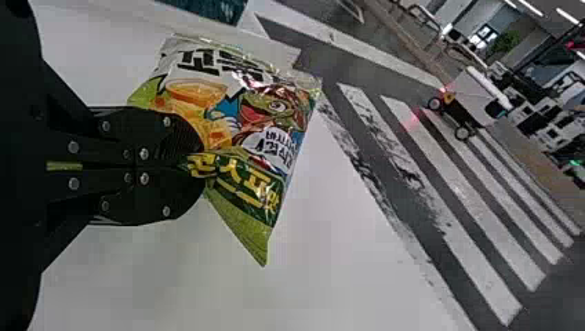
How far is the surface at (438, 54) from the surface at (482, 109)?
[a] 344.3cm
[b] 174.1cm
[a] 344.3cm

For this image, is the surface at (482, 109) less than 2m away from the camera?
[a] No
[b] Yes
[a] No

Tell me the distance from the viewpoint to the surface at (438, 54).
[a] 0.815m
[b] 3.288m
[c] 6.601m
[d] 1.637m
[c] 6.601m

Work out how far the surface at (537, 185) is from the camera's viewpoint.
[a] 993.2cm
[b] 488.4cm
[b] 488.4cm

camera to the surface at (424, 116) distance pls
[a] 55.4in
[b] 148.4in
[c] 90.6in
[b] 148.4in

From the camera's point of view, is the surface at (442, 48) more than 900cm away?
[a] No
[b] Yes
[a] No

